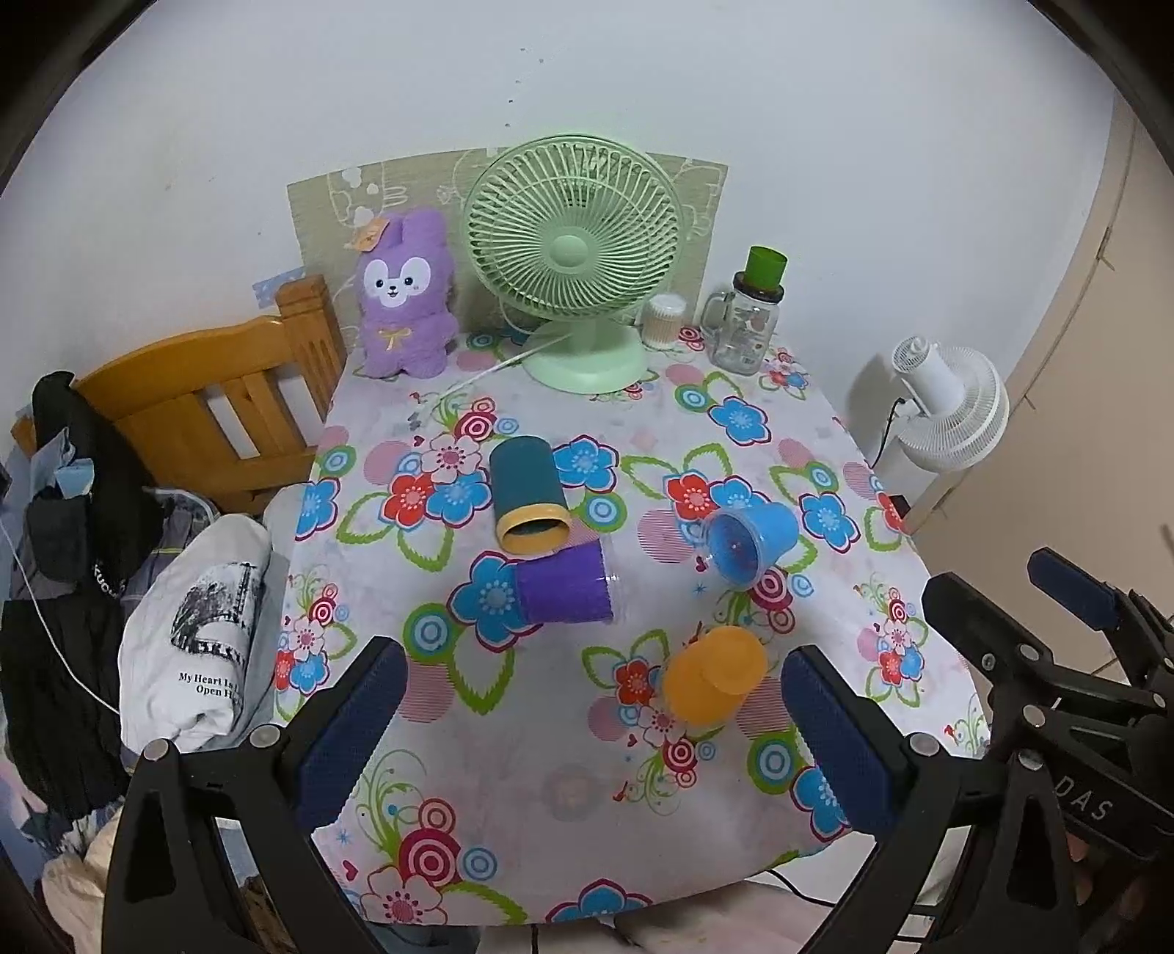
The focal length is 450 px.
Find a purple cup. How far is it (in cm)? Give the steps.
Pixel: (563, 588)
Edges: (516, 596), (605, 579)
Apparent size = √((605 − 516)² + (596 − 579)²) = 91 px
Physical size ≈ 7.1 cm
Distance = focal length × physical size ÷ apparent size = 450 × 7.1 ÷ 91 = 35.1 cm
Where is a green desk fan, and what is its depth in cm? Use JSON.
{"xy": [577, 257], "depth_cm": 37.2}
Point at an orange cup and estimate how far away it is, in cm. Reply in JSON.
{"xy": [714, 676], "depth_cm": 28.5}
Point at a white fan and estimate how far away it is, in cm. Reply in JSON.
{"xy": [951, 412], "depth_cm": 66.5}
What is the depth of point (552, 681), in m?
0.353
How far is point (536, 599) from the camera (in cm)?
34.4
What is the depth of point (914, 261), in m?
0.616
